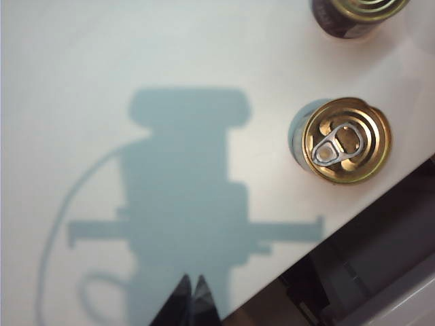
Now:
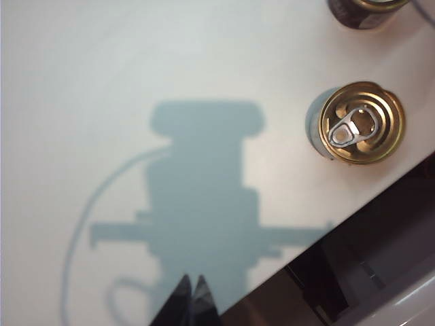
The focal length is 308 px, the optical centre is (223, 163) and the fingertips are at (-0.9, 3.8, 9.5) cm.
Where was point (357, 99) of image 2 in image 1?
[342, 115]
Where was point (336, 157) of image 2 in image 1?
[320, 176]
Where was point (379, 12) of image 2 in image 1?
[365, 23]
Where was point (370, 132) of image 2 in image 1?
[355, 150]
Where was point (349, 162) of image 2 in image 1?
[333, 182]
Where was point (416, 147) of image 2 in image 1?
[400, 163]
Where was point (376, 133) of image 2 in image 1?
[361, 151]
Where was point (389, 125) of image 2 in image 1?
[375, 143]
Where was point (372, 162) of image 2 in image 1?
[356, 182]
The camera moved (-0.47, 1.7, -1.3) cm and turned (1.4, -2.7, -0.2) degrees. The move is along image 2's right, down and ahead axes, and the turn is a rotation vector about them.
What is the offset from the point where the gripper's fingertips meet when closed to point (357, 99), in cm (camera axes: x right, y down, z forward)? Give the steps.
Match in image 1: (342, 115)
Lens distortion: small
Corrected for the turn = (342, 115) rotated by (-1.4, 2.7, 0.2) degrees = (359, 122)
Disparity in y = 122 - 99 = 23 px
Pixels from centre = 122 - 163 = -41 px
Depth = (focal length * move down - pixels from centre * move ahead) / disparity = (308 * 1.7 - (-41) * (-1.3)) / 23 = (523.6 - 53.3) / 23 = 470.3 / 23 = 20.4 cm
Right of the camera = (x - centre x) * depth / focal length = (357 - 223) * 20.4 / 308 = 8.9 cm
Down from the camera = (y - centre y) * depth / focal length = (99 - 163) * 20.4 / 308 = -4.2 cm
Offset = (right, down, depth) - fingertips = (8.9, -4.2, 20.4) - (-0.9, 3.8, 9.5) = (9.8, -8.0, 10.9) cm
Would closing now pinch that exact spot? no
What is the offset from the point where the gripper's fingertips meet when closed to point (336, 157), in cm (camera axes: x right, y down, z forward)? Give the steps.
Match in image 1: (320, 176)
Lens distortion: small
Corrected for the turn = (320, 176) rotated by (-1.4, 2.7, 0.2) degrees = (336, 184)
Disparity in y = 184 - 157 = 27 px
Pixels from centre = 184 - 163 = 21 px
Depth = (focal length * move down - pixels from centre * move ahead) / disparity = (308 * 1.7 - 21 * (-1.3)) / 27 = (523.6 - (-27.3)) / 27 = 550.9 / 27 = 20.4 cm
Right of the camera = (x - centre x) * depth / focal length = (336 - 223) * 20.4 / 308 = 7.5 cm
Down from the camera = (y - centre y) * depth / focal length = (157 - 163) * 20.4 / 308 = -0.4 cm
Offset = (right, down, depth) - fingertips = (7.5, -0.4, 20.4) - (-0.9, 3.8, 9.5) = (8.4, -4.2, 10.9) cm
Would closing now pinch that exact spot? no
